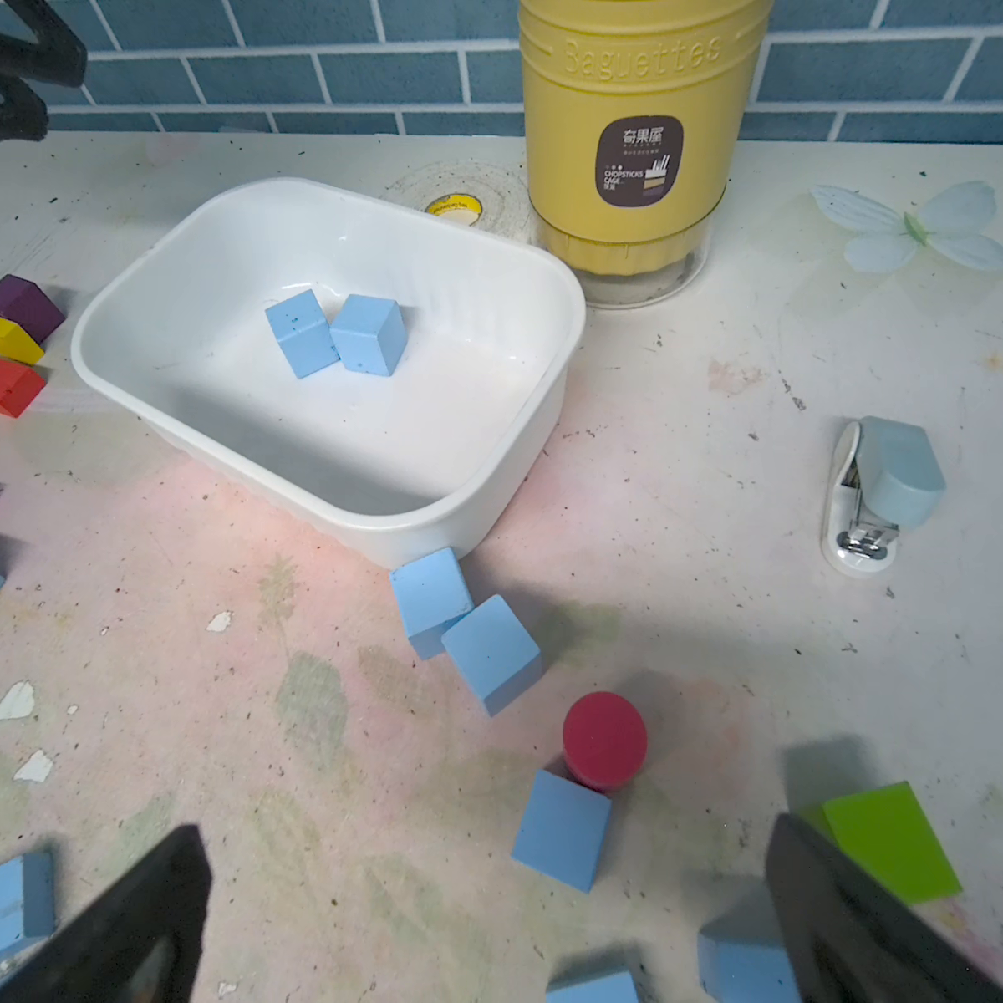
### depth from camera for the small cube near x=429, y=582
About 24.0cm.

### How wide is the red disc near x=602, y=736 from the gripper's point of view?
About 2.9cm.

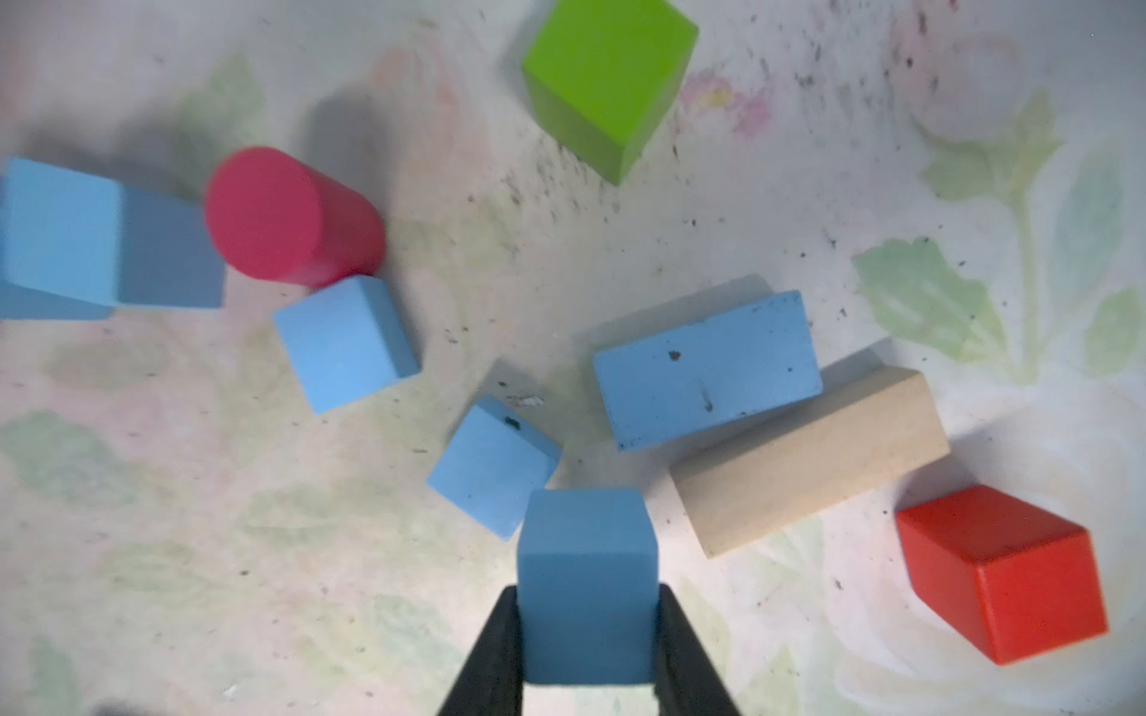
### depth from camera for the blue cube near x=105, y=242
About 10.3cm.

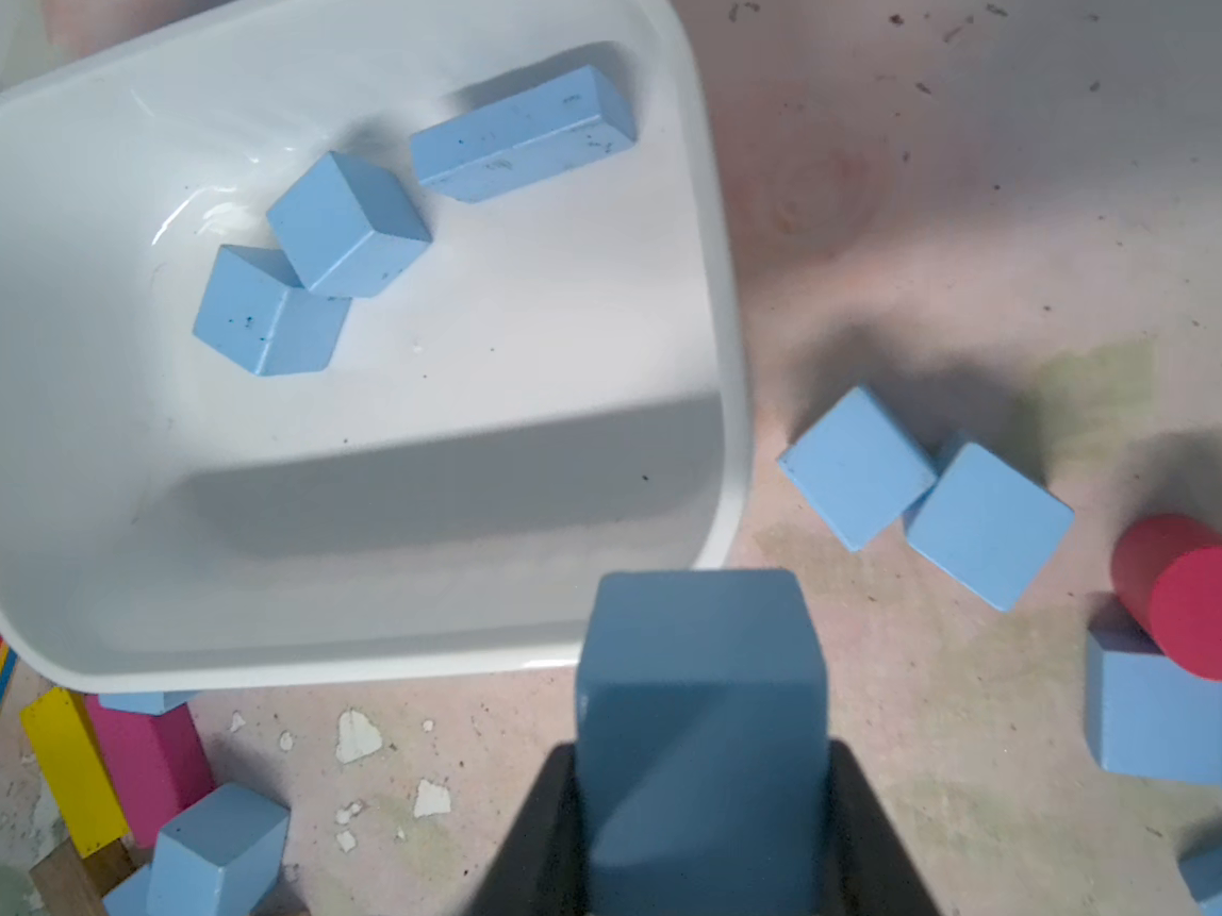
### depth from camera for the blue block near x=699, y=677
About 8.2cm.

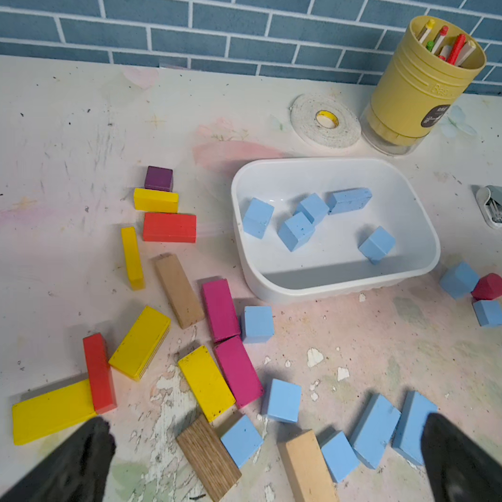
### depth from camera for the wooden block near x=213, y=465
About 27.1cm.

